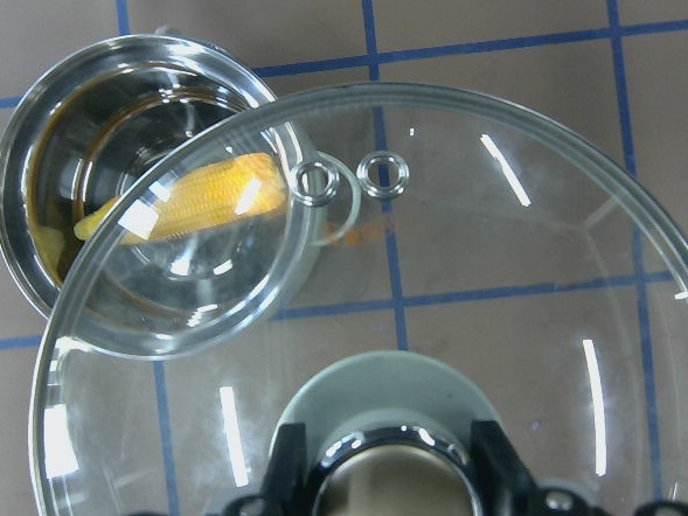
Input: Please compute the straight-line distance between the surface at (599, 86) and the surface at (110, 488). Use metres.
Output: around 0.516 metres
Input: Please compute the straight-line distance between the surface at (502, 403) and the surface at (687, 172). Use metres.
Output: around 0.284 metres
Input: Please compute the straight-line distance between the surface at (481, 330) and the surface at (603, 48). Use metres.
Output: around 0.295 metres
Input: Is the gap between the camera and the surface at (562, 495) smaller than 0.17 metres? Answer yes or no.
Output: yes
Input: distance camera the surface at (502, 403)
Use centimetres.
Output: around 50.4 centimetres
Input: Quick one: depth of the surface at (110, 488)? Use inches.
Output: around 8.6 inches
